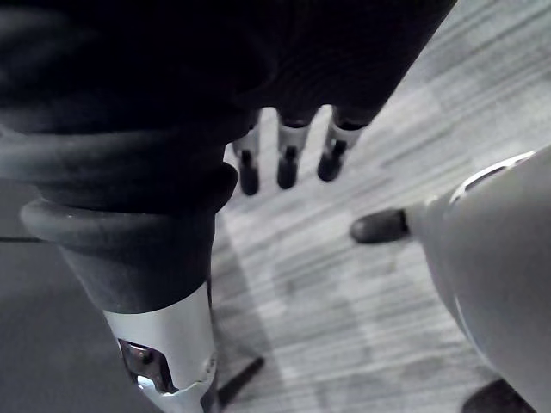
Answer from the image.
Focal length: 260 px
For this image, is pixel (285, 102) less than 5.2 centimeters away from the camera?
=> no
How far away from the viewer does pixel (322, 288) sit? (in centimeters) Reply in plain English.
=> It's roughly 59.4 centimeters from the lens.
How far from the camera would you say pixel (248, 351) is? (in centimeters) Reply in plain English.
=> About 67.1 centimeters.
